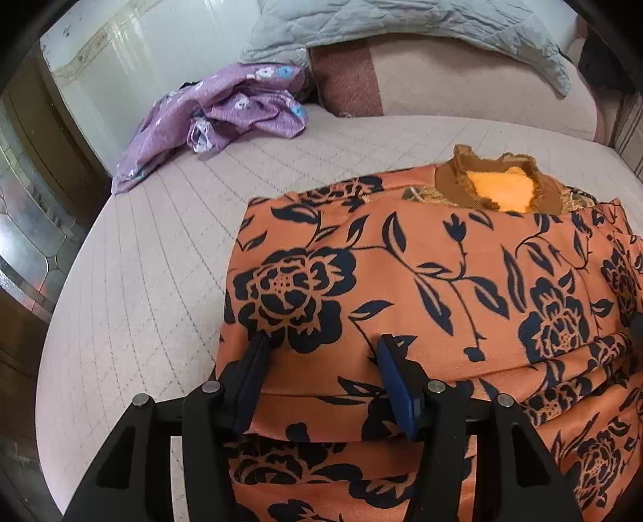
[request] which is deeper pixel column 288, row 249 or pixel column 195, row 228
[reply] As for pixel column 288, row 249 and pixel column 195, row 228, the farther away is pixel column 195, row 228.
[request] Say whether pixel column 303, row 449 is located less than 60 millimetres from the camera that shot this.
[reply] No
[request] Looking from the camera, how much further away is pixel column 151, row 290 than pixel column 480, row 339? No need to be exact.
[reply] The camera's distance to pixel column 151, row 290 is greater than its distance to pixel column 480, row 339 by 90 millimetres.
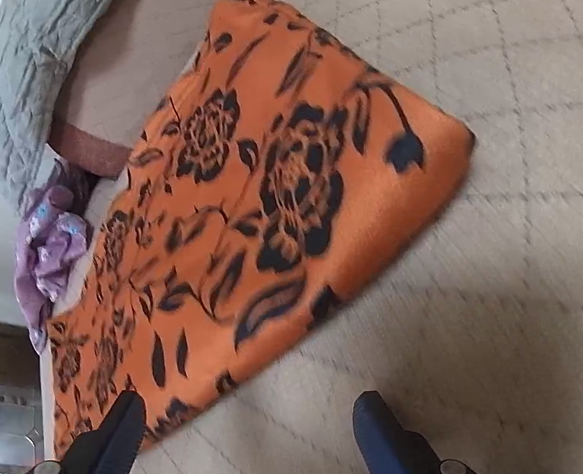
[request] which is deeper pixel column 563, row 279 or pixel column 367, row 240
[reply] As for pixel column 563, row 279 and pixel column 367, row 240, the farther away is pixel column 367, row 240.
[request] Say whether pixel column 409, row 400 is located less than 51 millimetres from the camera that shot this.
[reply] No
